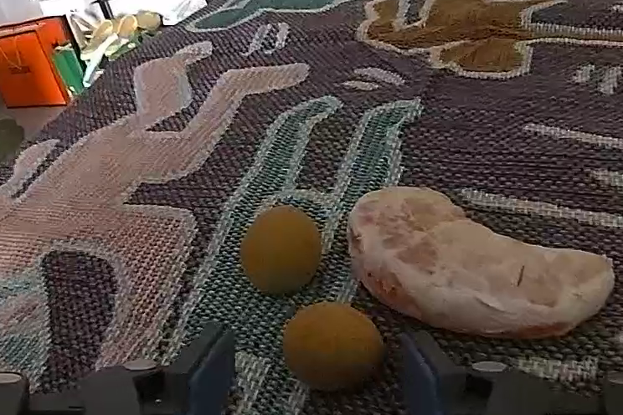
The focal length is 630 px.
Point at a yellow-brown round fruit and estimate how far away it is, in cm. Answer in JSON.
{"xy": [334, 347], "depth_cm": 16.1}
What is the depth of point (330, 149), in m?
0.265
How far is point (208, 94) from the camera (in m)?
0.348
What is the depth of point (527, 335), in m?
0.163
